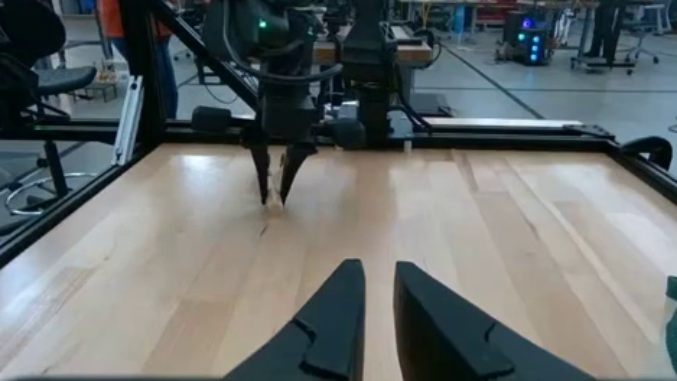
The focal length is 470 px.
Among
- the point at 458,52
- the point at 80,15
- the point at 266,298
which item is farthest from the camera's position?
the point at 458,52

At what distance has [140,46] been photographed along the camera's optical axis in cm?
72.0

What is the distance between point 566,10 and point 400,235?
5.972 meters

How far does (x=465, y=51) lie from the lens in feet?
19.332

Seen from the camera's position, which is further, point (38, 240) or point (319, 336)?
point (38, 240)

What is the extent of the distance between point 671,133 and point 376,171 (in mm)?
4132

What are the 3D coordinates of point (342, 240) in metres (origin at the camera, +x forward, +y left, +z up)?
(0.481, -0.005, -0.051)

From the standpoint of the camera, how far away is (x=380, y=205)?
559mm

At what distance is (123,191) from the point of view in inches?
23.49

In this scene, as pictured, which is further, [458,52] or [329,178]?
[458,52]

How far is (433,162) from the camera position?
697 millimetres

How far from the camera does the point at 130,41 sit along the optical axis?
71.5cm

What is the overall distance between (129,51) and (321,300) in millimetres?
752

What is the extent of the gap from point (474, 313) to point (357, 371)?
2.2 centimetres

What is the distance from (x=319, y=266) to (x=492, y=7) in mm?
5736

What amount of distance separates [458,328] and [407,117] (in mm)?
763

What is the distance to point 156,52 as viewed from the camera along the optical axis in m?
0.737

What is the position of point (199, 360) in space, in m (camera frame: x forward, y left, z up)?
(0.325, 0.097, -0.119)

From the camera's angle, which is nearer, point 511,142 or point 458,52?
point 511,142

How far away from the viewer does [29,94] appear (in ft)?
2.569

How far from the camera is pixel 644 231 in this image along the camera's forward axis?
50.0cm

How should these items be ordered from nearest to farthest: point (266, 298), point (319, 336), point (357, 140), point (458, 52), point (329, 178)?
point (319, 336)
point (266, 298)
point (357, 140)
point (329, 178)
point (458, 52)

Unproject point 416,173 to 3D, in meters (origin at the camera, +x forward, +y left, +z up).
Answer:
(0.654, -0.109, 0.023)
